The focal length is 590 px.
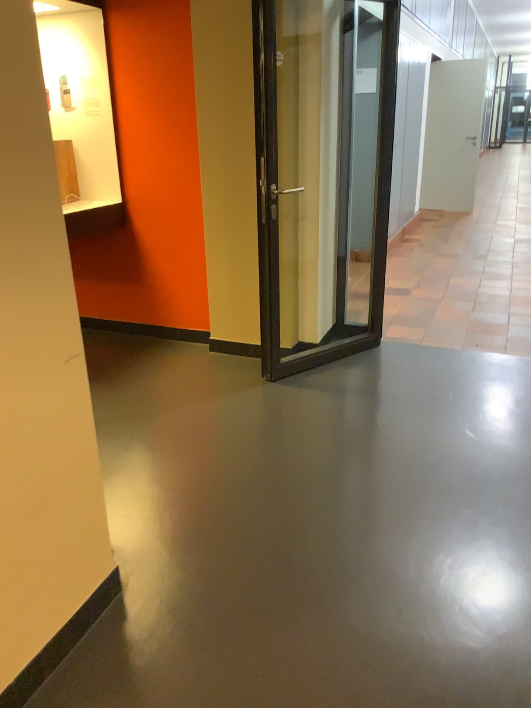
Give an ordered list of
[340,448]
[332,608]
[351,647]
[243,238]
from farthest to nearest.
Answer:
[243,238]
[340,448]
[332,608]
[351,647]

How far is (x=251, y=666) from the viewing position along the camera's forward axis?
1583 millimetres

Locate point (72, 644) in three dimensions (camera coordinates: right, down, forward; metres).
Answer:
(-0.54, 0.84, 1.65)

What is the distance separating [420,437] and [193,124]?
7.18 feet

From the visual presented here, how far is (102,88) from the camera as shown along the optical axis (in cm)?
357

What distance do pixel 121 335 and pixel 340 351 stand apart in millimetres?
1518

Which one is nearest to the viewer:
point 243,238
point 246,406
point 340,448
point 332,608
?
point 332,608

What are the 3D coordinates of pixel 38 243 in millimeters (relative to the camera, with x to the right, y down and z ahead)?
(-526, -240, 1367)

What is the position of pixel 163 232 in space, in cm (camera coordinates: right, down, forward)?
(-65, -73, 375)

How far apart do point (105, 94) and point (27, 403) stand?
279 centimetres

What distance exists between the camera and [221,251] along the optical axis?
11.7 ft

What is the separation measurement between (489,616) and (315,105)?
2.56 m

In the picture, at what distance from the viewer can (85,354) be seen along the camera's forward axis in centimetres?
373

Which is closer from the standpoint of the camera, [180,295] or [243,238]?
[243,238]

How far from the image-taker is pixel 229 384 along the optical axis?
330cm

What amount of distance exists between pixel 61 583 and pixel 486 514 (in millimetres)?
1496

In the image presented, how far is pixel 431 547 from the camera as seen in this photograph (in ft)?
6.58

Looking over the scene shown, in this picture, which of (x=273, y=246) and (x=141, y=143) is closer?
(x=273, y=246)

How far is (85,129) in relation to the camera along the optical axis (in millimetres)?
3613

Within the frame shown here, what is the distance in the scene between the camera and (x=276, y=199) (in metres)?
3.03

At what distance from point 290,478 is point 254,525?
13.1 inches

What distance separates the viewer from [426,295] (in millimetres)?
4809

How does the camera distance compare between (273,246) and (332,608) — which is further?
(273,246)
